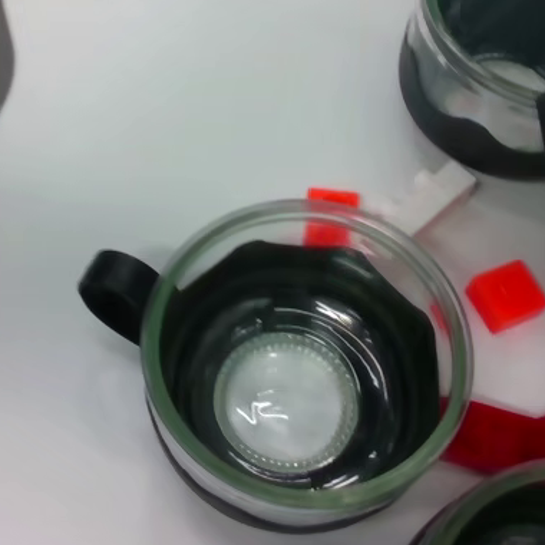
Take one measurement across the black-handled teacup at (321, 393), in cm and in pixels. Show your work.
Real size ≈ 7.6 cm
Edges: (226, 216), (383, 506)
Size in pixels = √((383 - 226)² + (506 - 216)²) = 330 px
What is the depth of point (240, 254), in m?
0.223
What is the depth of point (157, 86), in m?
0.288
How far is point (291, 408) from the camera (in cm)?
23.2
